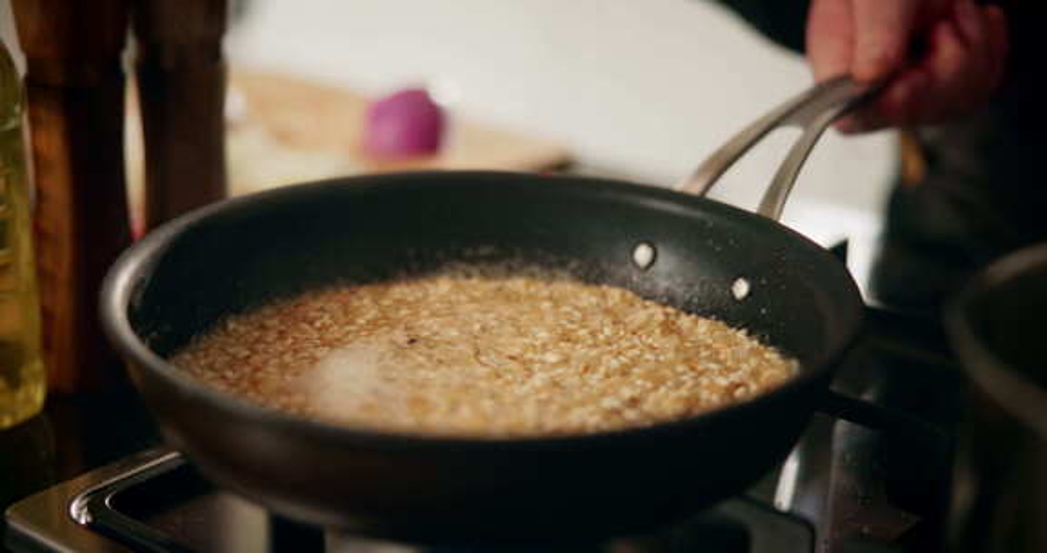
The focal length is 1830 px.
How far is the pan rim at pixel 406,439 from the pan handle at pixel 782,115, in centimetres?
29
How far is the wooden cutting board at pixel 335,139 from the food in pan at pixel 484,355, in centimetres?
68
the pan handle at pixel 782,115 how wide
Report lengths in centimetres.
3
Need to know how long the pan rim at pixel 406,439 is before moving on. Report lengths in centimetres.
25
